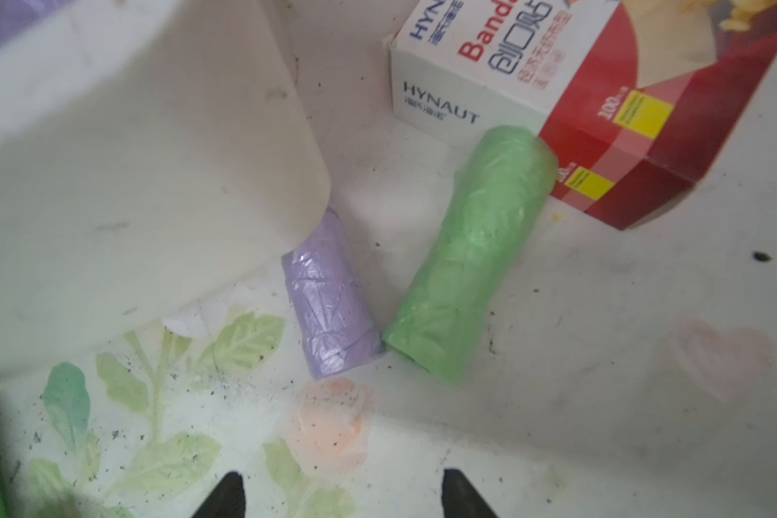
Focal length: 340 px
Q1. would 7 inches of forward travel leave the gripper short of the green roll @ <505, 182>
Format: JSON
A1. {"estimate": false}

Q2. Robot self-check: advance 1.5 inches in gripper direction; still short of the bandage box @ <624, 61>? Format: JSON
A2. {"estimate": true}

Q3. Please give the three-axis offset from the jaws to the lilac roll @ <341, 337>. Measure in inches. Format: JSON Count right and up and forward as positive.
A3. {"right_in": 0.0, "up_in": 0.1, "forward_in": 2.5}

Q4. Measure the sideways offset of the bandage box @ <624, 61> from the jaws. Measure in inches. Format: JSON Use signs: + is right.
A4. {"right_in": 4.3}

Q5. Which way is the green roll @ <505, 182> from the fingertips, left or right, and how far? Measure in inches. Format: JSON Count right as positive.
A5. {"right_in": 2.7}

